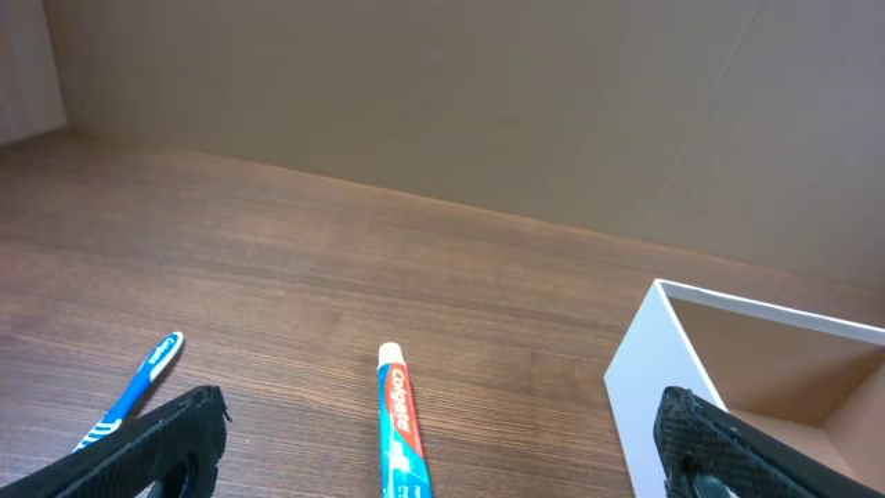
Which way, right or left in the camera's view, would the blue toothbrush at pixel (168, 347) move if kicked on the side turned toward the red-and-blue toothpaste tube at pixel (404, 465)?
left
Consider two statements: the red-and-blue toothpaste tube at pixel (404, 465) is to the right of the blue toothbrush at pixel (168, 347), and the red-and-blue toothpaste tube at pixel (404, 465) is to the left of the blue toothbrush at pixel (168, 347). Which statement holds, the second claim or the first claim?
the first claim
